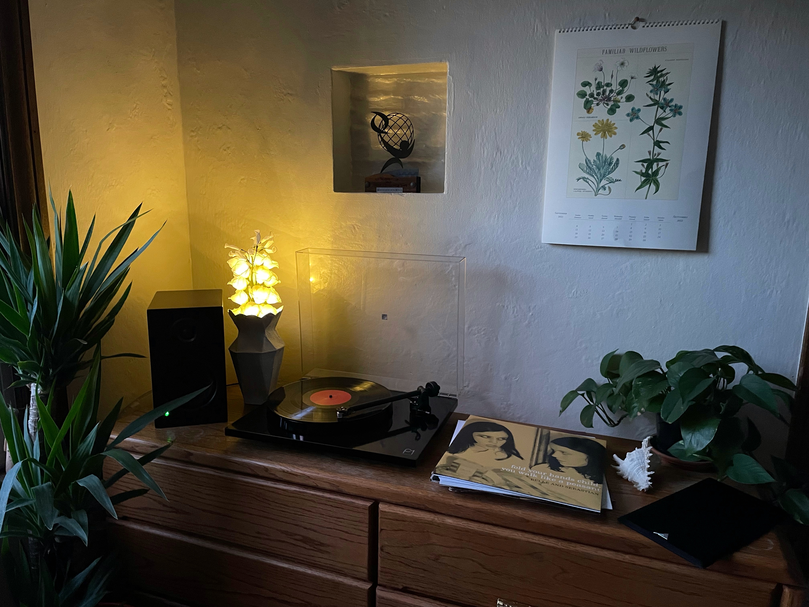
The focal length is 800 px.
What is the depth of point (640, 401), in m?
1.634
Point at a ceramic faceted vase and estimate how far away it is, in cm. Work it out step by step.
Location: (256, 355)
Endpoints: (256, 316), (257, 404)
Size in pixels = √((257 − 256)² + (404 − 316)²) = 88 px
Real size ≈ 21.2 cm
Depth = focal length × real size / size in pixels = 800 × 21.2 / 88 = 192.7 cm
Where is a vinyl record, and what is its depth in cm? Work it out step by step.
Location: (323, 398)
Endpoints: (271, 405), (387, 390)
Size in pixels = √((387 − 271)² + (405 − 390)²) = 117 px
Real size ≈ 27.5 cm
Depth = focal length × real size / size in pixels = 800 × 27.5 / 117 = 188.0 cm
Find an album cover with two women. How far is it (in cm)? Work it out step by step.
Location: (525, 463)
Endpoints: (444, 453), (603, 473)
Size in pixels = √((603 − 444)² + (473 − 453)²) = 160 px
Real size ≈ 32.9 cm
Depth = focal length × real size / size in pixels = 800 × 32.9 / 160 = 164.5 cm
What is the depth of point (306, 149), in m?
2.016
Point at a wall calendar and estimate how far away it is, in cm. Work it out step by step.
Location: (629, 134)
Endpoints: (607, 246), (652, 24)
Size in pixels = √((652 − 607)² + (246 − 24)²) = 227 px
Real size ≈ 49.9 cm
Depth = focal length × real size / size in pixels = 800 × 49.9 / 227 = 175.9 cm
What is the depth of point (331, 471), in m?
1.657
